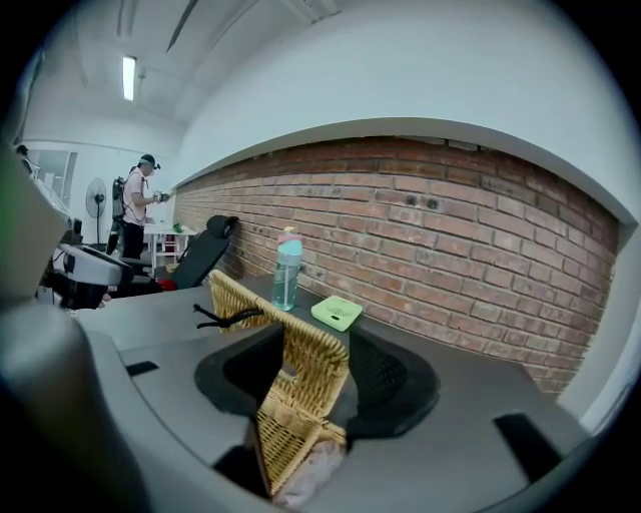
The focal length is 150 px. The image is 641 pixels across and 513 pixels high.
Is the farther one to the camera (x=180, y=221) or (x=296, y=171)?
(x=180, y=221)

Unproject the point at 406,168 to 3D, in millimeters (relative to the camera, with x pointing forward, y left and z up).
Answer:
(455, -308, 296)

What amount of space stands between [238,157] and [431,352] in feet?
4.578

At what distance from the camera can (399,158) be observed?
18.25 inches

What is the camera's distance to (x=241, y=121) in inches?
30.39

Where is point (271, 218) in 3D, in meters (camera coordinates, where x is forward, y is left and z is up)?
(0.801, 0.262, 0.182)

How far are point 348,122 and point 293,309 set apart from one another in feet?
2.234

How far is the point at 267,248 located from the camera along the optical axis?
32.35 inches

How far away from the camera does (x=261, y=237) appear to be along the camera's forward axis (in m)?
0.849

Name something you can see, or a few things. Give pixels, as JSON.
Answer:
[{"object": "woven wicker lid", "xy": [299, 351]}, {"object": "person", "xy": [137, 199]}]

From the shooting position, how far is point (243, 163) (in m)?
0.966

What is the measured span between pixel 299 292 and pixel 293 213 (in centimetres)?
37.2

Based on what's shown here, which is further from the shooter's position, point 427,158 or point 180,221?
point 180,221

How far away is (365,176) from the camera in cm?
53.5

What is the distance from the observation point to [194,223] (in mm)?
1585

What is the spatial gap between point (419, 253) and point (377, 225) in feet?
0.574

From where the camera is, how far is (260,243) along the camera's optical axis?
2.800 ft

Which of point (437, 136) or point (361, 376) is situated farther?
point (437, 136)
